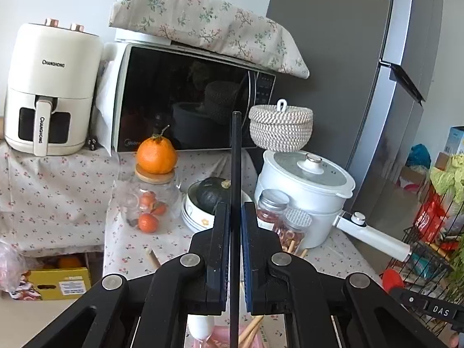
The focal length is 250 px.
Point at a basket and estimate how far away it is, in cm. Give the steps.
Pixel: (281, 126)
Endpoints: (250, 125), (312, 125)
Span in pixels = 312 - 250 = 62 px
Physical span: about 15.7 cm
Distance from the camera = focal length * physical span / span in pixels = 250 * 15.7 / 62 = 63.3 cm
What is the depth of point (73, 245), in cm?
50.6
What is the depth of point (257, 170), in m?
0.904
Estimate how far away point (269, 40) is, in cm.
64.7
